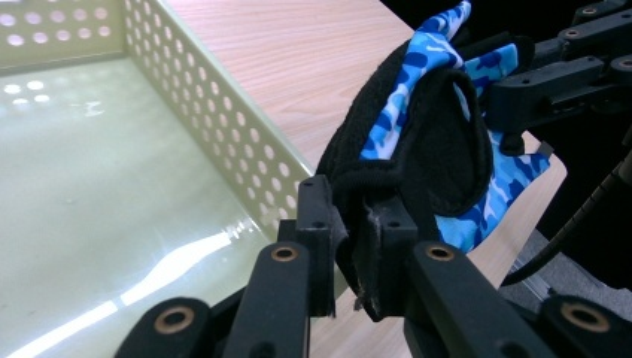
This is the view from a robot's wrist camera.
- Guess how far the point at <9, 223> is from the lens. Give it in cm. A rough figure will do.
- Around 19 centimetres.
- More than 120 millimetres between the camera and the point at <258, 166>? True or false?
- true
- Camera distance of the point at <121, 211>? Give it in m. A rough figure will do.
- 0.22 metres, roughly.
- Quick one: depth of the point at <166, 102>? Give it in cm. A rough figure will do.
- 28 centimetres or so.
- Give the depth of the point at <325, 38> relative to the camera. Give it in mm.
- Depth: 449 millimetres.
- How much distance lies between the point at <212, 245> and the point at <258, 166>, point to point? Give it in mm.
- approx 66 millimetres
